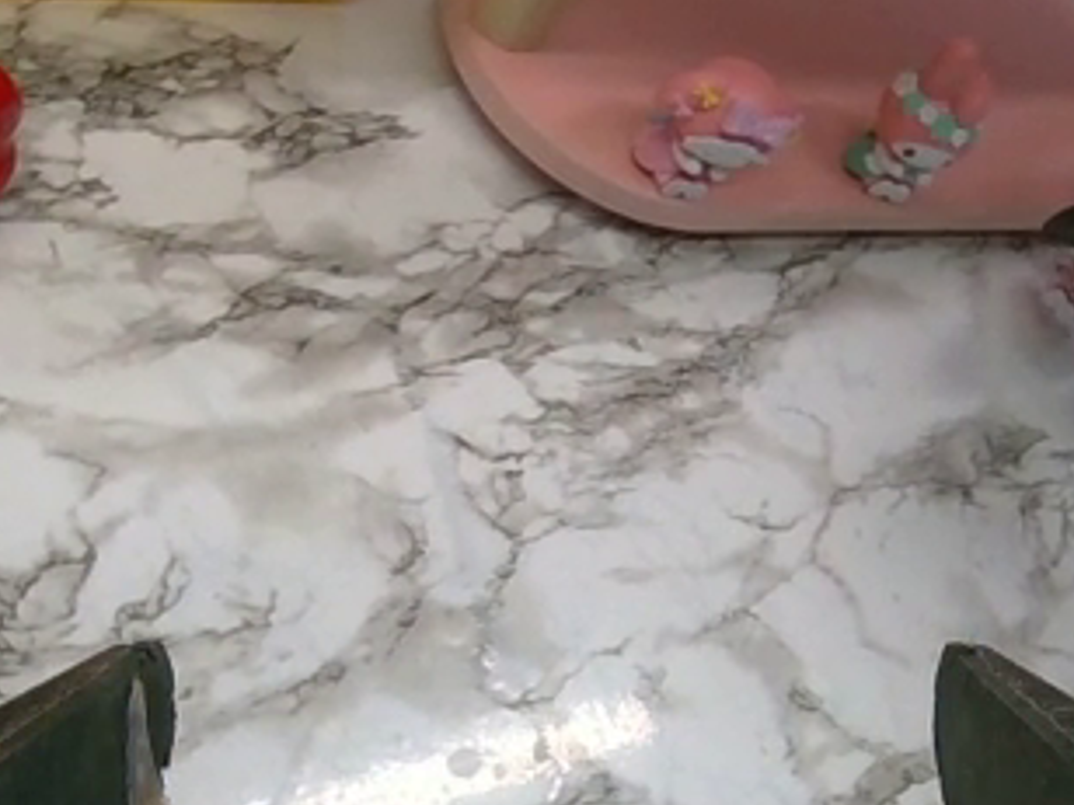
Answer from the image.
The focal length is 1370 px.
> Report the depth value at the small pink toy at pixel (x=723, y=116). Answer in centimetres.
Approximately 49.4 centimetres
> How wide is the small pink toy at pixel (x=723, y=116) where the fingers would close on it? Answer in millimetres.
Approximately 59 millimetres
